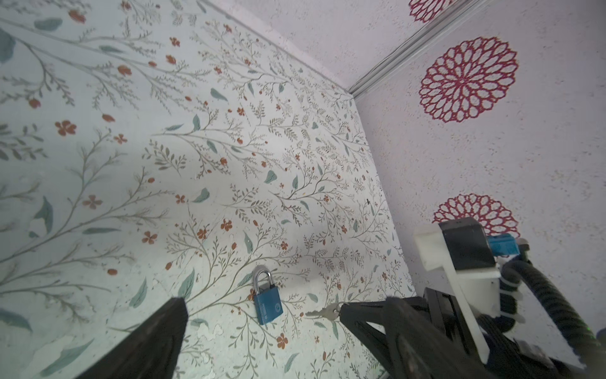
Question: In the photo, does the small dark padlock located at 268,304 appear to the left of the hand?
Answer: yes

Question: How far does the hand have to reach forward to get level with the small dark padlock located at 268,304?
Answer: 5.0 inches

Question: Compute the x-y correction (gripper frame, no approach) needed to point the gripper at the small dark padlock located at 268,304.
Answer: left: 0.8 inches; down: 6.8 inches

